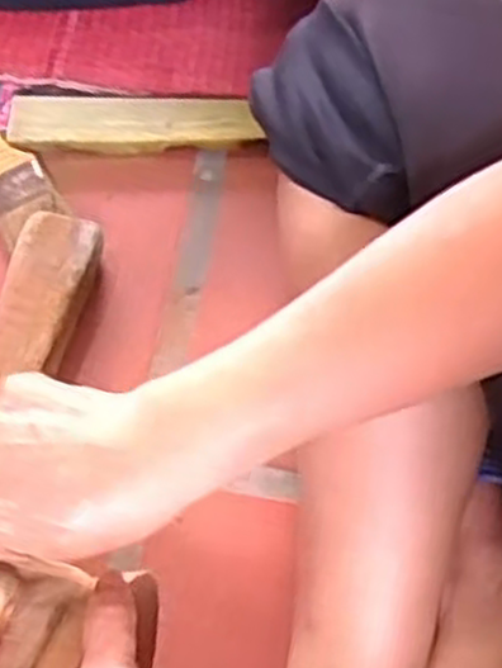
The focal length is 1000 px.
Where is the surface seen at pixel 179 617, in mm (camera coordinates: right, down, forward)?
(-40, 156, 577)

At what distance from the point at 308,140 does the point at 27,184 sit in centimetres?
27.3

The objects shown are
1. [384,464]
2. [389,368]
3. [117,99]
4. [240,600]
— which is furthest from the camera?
[117,99]

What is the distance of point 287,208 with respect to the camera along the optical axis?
1.629 ft

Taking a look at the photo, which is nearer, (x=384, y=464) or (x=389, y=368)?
(x=389, y=368)

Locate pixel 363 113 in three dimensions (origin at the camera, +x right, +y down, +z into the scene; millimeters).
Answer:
(52, -103, 464)

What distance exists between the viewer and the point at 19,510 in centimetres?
44.2

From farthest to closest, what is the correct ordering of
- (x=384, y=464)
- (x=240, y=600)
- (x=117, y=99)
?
(x=117, y=99), (x=240, y=600), (x=384, y=464)

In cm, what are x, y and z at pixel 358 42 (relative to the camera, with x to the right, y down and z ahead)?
(5.1, -13.9, 47.1)

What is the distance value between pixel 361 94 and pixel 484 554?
23.2 cm

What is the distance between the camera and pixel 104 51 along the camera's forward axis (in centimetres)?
72.5

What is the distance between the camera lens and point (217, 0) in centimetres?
74.1

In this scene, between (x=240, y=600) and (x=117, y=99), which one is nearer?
(x=240, y=600)

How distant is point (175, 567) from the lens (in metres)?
0.58

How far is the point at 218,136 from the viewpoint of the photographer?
0.68 m

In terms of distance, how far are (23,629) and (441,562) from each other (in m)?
0.20

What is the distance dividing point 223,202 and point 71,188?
0.356 ft

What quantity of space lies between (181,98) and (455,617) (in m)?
0.40

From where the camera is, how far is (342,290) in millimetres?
416

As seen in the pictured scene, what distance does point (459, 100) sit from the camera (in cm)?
45.6

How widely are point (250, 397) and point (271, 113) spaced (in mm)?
147

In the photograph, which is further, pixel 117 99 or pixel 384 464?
pixel 117 99

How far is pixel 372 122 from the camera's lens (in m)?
0.46
